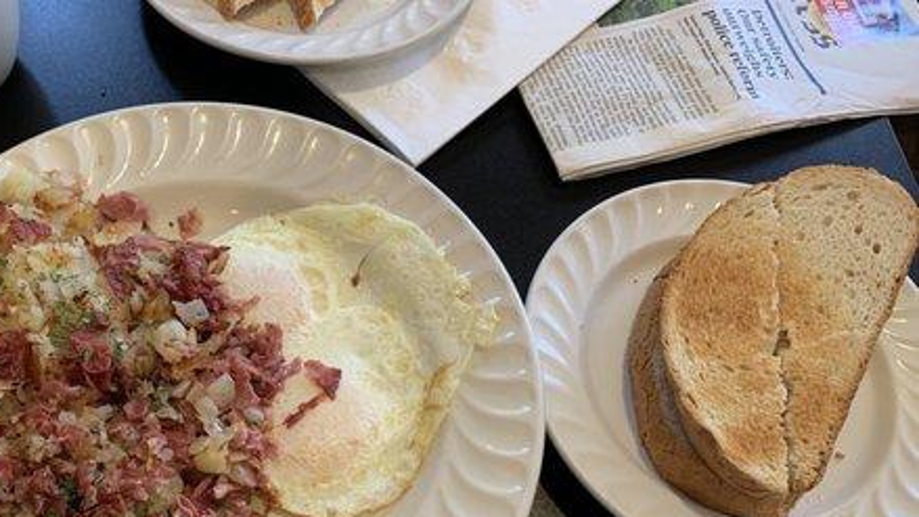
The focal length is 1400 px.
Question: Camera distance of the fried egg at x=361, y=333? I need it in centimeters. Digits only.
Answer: 55.1

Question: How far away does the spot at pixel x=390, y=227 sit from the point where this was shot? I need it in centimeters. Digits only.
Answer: 55.6

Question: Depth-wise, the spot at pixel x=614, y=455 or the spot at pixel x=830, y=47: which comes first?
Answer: spot at pixel x=614, y=455

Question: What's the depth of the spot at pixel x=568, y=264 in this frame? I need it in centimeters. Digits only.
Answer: 58.1

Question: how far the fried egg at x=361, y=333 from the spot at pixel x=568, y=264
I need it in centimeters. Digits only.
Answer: 9.6

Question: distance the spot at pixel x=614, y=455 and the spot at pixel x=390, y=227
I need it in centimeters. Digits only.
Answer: 12.6

